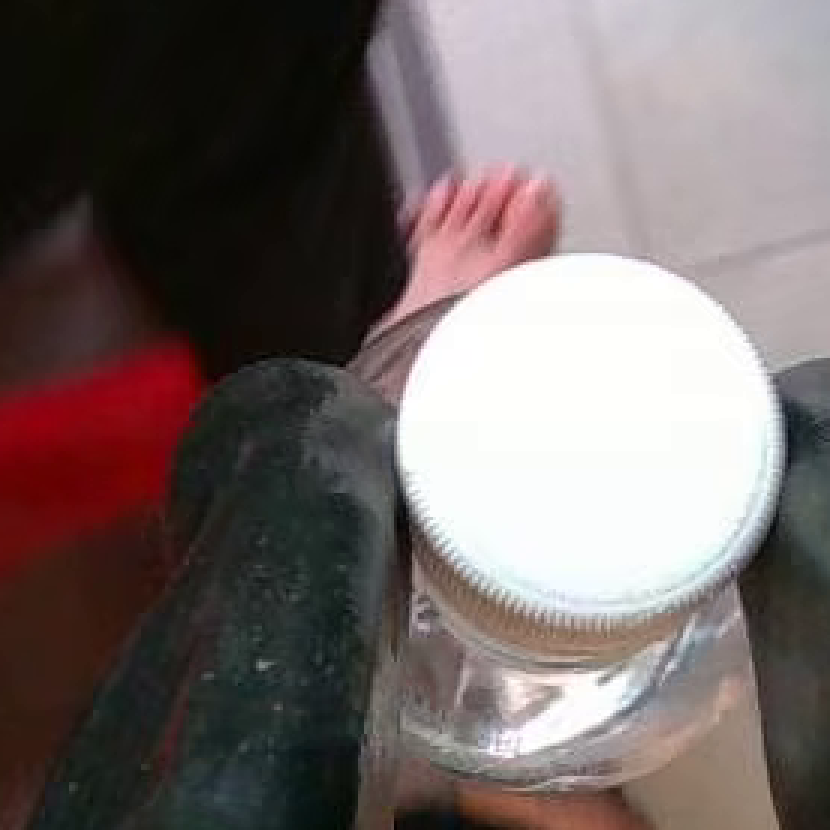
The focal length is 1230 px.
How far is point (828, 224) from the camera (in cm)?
64.7
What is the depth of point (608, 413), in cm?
8.7
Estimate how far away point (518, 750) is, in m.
0.119
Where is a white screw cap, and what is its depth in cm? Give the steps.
Pixel: (590, 437)
Opposite edges: (398, 457), (783, 457)
Size in the image = 783 − 398 = 385 px
Physical size ≈ 2.7 cm
Depth = focal length × physical size / size in the image = 1230 × 2.7 / 385 = 8.6 cm
